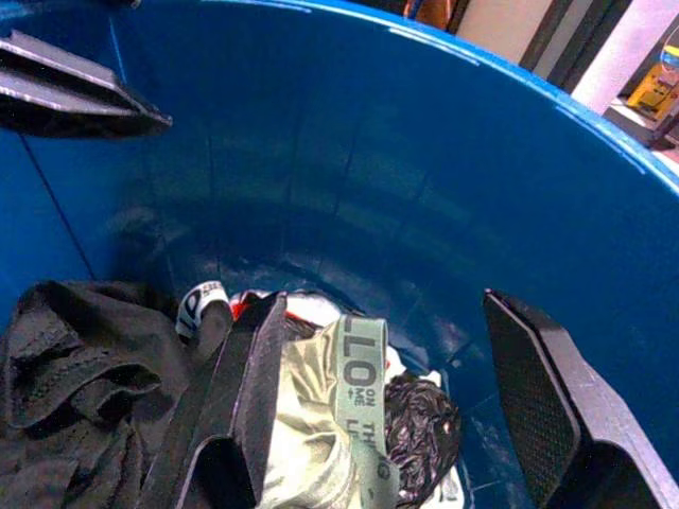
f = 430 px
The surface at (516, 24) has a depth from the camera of 92.4 centimetres.
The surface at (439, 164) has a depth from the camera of 26.6 centimetres.
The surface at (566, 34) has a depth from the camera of 88.0 centimetres.
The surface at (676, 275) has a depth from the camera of 18.5 centimetres.
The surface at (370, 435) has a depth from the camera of 25.7 centimetres.
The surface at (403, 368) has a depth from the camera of 33.0 centimetres.
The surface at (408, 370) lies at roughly 33.1 centimetres from the camera.
